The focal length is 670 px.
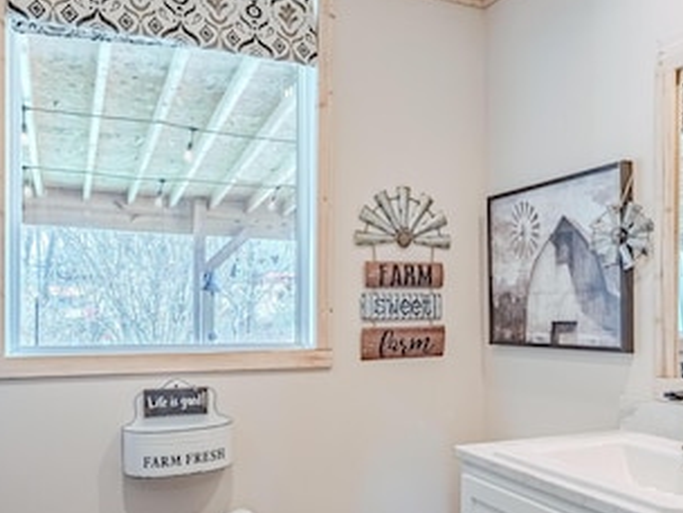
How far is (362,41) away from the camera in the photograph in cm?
250

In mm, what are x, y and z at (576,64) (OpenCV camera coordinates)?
(763, -612, 2232)

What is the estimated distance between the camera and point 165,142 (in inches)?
89.9

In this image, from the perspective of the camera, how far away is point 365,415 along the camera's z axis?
7.77 feet

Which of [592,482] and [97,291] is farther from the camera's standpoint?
[97,291]

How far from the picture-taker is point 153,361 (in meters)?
2.09

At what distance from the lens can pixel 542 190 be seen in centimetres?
230

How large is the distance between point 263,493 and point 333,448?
0.95 feet

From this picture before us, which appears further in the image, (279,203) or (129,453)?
(279,203)

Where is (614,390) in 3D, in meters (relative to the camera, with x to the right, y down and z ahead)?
(0.82, 0.41, 1.97)

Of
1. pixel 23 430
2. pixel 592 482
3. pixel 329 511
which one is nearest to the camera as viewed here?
pixel 592 482

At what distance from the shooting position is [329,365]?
2322mm

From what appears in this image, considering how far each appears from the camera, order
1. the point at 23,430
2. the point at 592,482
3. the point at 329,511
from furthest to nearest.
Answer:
1. the point at 329,511
2. the point at 23,430
3. the point at 592,482

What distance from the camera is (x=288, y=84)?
97.1 inches

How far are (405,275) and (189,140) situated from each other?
0.90m

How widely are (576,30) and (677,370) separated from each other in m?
1.14

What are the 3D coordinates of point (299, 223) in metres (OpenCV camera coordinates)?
(-0.15, -0.11, 2.42)

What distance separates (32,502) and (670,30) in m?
2.26

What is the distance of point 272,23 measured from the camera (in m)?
2.35

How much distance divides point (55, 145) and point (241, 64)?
26.5 inches

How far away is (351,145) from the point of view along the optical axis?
2.45 m

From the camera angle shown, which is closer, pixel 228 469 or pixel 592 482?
pixel 592 482

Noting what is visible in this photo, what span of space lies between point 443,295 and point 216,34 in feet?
3.98
